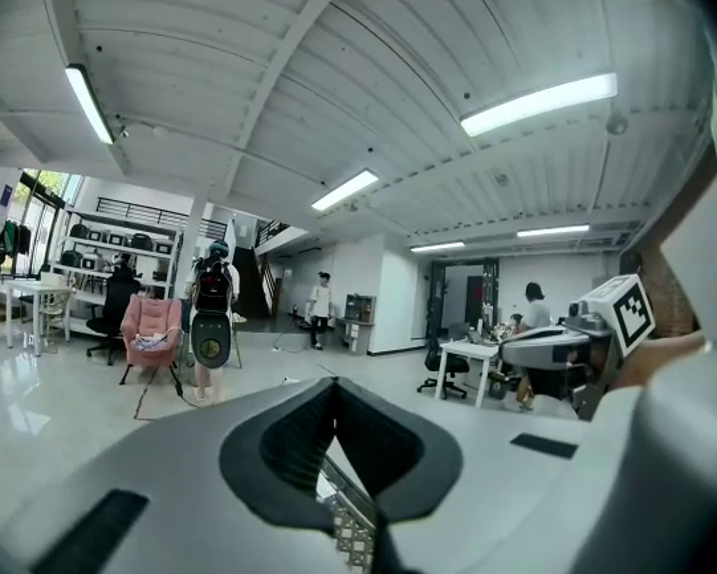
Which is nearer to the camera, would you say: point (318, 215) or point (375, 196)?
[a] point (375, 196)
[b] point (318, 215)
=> a
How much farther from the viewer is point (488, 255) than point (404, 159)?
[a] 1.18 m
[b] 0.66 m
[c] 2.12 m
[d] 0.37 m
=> c
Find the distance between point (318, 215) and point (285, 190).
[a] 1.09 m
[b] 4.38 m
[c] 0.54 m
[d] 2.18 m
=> a
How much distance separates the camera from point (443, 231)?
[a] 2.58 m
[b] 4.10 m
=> b
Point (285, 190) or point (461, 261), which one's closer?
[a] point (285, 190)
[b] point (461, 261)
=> a
